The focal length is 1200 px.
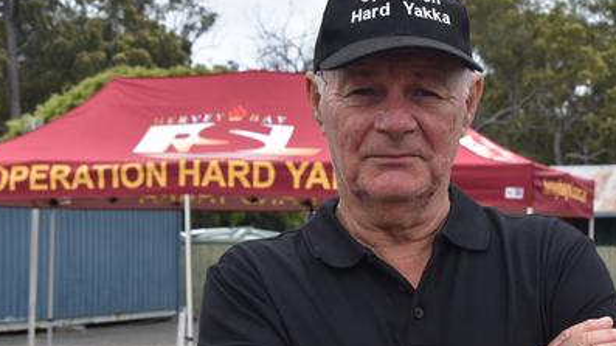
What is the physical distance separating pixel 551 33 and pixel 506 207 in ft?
114

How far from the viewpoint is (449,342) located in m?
2.33

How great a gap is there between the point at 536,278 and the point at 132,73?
98.0 feet

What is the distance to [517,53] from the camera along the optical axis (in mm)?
45298

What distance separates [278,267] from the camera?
2442 mm

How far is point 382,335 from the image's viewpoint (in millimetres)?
2331

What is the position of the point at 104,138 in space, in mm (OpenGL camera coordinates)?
(-2084, 349, -12331)

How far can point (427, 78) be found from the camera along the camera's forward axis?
244 cm

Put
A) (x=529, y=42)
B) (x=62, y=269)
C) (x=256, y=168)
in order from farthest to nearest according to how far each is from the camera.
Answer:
(x=529, y=42), (x=62, y=269), (x=256, y=168)

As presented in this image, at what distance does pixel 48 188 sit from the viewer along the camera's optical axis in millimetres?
11602

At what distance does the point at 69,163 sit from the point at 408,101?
9487 mm

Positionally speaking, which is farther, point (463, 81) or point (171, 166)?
point (171, 166)

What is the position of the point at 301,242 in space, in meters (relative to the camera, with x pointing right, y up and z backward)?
(-0.01, -0.15, -2.50)

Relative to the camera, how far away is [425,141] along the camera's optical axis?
8.03 feet

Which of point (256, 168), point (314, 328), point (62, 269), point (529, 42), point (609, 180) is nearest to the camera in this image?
point (314, 328)

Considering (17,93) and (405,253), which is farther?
(17,93)

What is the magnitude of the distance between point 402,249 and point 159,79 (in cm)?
1096

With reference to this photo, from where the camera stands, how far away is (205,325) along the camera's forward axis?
255cm

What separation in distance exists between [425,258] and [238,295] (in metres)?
0.40

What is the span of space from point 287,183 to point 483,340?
331 inches

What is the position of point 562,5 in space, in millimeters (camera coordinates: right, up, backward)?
(10259, 6752, -48273)

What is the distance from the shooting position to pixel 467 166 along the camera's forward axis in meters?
10.4

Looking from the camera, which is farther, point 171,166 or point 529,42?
point 529,42
